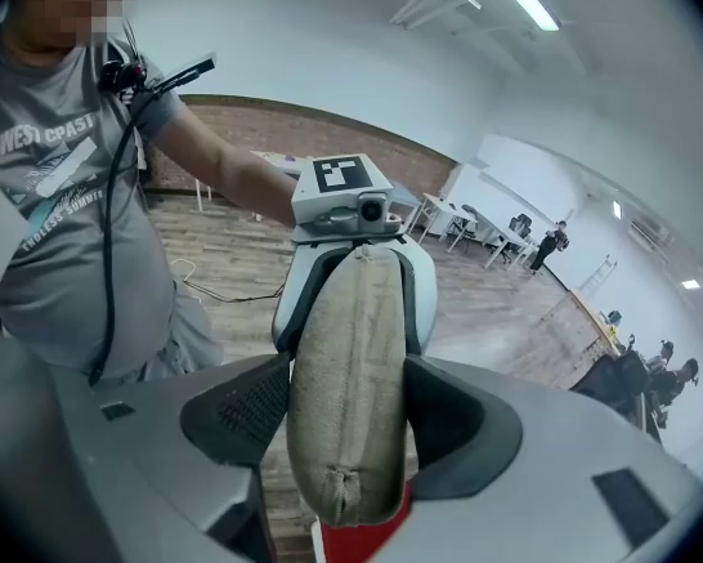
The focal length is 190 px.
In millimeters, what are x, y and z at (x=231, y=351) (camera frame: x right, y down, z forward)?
(-932, 560, 1342)

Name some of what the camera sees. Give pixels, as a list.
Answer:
- red table (362,545)
- pouch (348,371)

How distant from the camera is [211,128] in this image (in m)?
1.889

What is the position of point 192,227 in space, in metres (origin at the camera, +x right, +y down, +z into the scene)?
(-2.090, -0.674, 2.047)

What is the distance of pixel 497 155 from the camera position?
9.519 feet

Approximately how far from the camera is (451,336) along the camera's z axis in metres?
2.139

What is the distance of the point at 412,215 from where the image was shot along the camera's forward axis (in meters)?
2.762

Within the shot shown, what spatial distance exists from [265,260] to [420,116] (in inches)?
121.18

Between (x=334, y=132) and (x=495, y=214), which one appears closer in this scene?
(x=334, y=132)

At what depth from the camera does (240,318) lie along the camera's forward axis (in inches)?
60.67

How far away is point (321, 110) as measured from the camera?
6.763ft

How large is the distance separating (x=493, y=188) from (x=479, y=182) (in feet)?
1.791

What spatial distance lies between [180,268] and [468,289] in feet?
12.941

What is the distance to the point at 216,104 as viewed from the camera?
1.684m

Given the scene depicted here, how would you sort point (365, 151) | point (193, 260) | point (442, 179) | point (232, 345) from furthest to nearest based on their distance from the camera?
point (442, 179) > point (365, 151) > point (193, 260) > point (232, 345)

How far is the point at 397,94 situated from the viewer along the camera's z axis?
202.9 centimetres

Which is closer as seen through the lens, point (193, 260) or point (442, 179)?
point (193, 260)

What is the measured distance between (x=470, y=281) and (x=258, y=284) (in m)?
3.348
